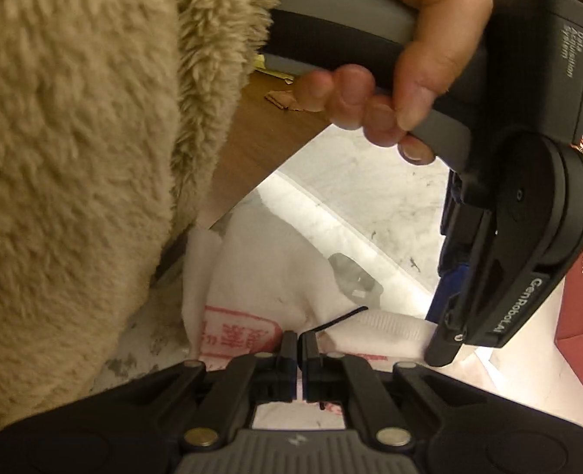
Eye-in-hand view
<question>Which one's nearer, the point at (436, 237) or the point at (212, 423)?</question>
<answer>the point at (212, 423)</answer>
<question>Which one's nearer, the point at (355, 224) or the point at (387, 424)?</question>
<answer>the point at (387, 424)</answer>
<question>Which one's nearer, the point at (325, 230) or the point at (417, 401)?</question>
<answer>the point at (417, 401)</answer>
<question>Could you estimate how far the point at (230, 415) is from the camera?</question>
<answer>61 millimeters</answer>
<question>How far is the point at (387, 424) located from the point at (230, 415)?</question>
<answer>34 millimeters</answer>
